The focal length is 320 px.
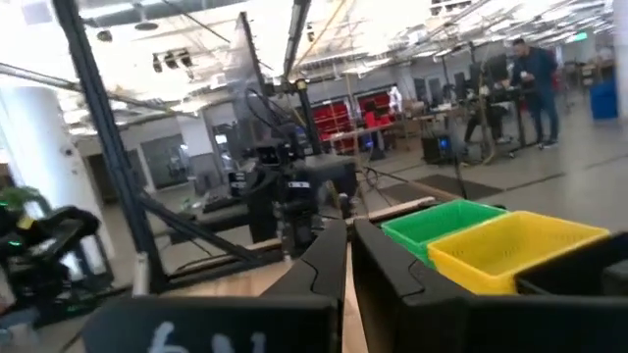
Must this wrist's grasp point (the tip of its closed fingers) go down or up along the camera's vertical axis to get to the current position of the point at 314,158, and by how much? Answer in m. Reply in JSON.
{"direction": "up", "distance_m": 0.114}

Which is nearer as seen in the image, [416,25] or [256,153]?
[256,153]

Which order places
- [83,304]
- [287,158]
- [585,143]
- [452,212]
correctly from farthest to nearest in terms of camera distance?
1. [585,143]
2. [83,304]
3. [287,158]
4. [452,212]

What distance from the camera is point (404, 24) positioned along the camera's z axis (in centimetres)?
462.0

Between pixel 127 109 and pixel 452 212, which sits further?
pixel 127 109

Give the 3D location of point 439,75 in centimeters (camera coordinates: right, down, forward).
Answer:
(177.5, -154.0, 467.6)

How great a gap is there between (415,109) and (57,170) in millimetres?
4677

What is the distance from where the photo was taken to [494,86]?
450.2cm

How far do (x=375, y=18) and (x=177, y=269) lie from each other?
473.3cm

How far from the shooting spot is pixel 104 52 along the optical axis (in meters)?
4.05

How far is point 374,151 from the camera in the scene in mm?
4830

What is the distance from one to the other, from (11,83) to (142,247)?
4091 mm

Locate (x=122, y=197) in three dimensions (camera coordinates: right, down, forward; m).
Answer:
(-0.438, 0.042, 0.695)

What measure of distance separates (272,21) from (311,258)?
450.6 centimetres

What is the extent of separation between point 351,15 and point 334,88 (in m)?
1.08

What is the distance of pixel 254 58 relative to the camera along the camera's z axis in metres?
0.93

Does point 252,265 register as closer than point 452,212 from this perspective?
No

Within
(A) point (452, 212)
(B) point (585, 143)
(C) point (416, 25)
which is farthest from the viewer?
(C) point (416, 25)

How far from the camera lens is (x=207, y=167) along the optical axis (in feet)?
14.29

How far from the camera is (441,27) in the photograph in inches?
181.52

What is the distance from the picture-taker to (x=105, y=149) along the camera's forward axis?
2.201 ft

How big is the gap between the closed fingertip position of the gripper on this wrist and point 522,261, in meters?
0.42

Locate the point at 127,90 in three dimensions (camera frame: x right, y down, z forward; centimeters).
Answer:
(-257.5, -117.5, 418.2)

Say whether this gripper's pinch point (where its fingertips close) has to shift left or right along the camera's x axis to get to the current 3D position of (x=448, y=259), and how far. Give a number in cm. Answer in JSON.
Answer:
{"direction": "right", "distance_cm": 14.4}

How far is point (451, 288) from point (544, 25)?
230.12 inches

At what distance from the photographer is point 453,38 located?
4617 millimetres

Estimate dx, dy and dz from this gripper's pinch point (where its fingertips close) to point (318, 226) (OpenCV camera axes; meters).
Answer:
(-0.013, 0.100, 0.668)
